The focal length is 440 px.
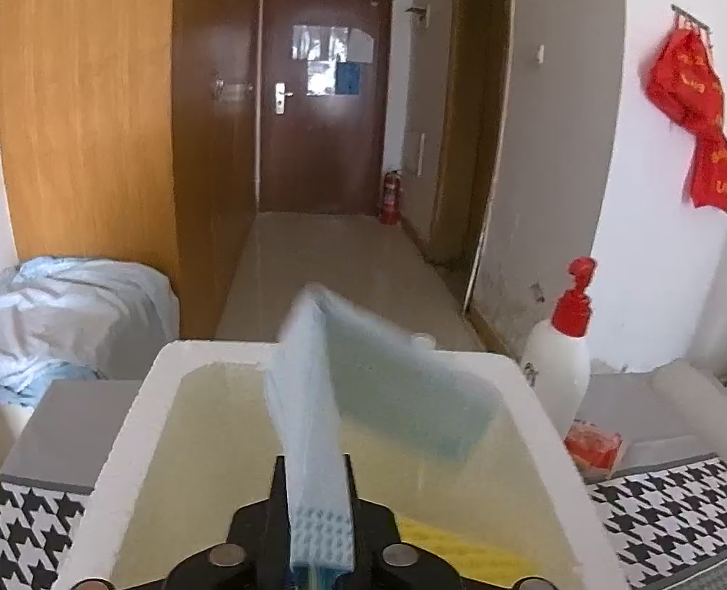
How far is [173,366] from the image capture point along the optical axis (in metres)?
0.19

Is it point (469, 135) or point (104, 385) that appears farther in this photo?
point (469, 135)

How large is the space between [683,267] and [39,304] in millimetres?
2127

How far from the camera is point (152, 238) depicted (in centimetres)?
120.9

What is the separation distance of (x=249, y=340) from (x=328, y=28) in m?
2.69

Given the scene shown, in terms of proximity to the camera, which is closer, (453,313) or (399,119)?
(453,313)

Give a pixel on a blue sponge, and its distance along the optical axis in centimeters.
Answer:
(379,386), 15.8 centimeters

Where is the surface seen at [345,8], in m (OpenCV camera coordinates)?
(-0.073, -2.352, 3.075)

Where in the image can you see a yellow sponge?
(459, 544)

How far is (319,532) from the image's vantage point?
0.07 metres

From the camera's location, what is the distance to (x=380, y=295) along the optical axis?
7.976 feet

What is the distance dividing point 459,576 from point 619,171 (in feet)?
4.70

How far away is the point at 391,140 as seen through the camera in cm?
360.8

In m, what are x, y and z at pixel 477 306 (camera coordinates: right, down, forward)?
(0.572, 0.049, 2.189)

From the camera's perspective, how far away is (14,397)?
77.9cm

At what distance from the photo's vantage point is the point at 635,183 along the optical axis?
3.934 ft

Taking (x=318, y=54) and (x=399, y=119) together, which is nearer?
(x=318, y=54)

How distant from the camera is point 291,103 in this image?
3.37 meters

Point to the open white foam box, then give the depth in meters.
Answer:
(120, 472), 0.127 meters

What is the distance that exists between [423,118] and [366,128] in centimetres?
68.3
